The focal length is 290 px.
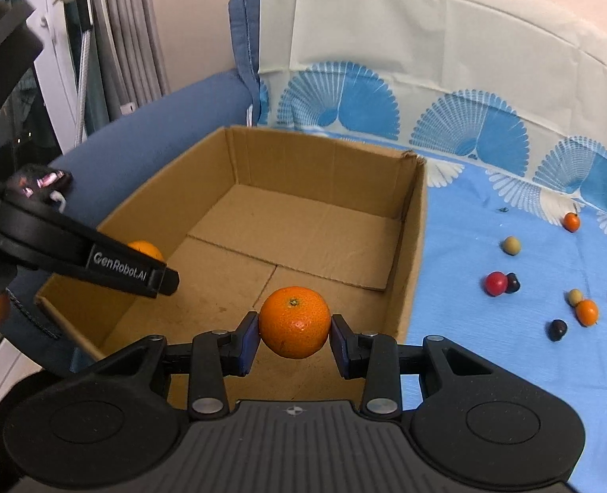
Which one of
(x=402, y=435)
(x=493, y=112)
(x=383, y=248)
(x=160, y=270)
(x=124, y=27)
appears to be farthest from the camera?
(x=124, y=27)

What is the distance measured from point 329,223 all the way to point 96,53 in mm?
764

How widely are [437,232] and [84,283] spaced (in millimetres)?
452

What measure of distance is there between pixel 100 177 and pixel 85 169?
0.096 feet

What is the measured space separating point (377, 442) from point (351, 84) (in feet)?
2.03

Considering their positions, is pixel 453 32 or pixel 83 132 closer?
pixel 453 32

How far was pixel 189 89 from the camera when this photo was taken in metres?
0.53

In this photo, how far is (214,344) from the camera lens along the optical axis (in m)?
0.09

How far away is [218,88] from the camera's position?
21.15 inches

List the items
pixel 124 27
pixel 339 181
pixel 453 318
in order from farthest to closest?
pixel 124 27 → pixel 339 181 → pixel 453 318

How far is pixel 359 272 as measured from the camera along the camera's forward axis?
32.9 cm

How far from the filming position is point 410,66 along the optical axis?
0.48 meters

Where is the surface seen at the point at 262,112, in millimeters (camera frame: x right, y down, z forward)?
(-91, -301, 614)

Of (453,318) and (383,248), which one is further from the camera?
(383,248)

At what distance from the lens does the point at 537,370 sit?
239mm

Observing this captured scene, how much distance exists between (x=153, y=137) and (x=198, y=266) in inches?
8.61

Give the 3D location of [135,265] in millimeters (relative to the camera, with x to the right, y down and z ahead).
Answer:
(-78, 8, 122)

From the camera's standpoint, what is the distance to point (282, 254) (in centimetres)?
35.2

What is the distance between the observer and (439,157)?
0.54 m

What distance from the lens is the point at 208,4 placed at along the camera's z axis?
64.7cm

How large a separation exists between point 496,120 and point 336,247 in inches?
17.74

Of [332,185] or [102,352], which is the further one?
[332,185]

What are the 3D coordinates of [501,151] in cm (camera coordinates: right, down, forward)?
(41.6, -19.9, 49.8)
